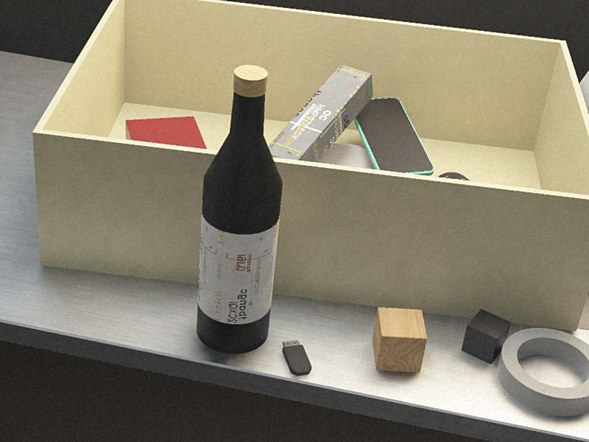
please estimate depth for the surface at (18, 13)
180.6 cm
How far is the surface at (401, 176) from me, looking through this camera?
106.6 cm
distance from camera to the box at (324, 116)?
129.8 cm
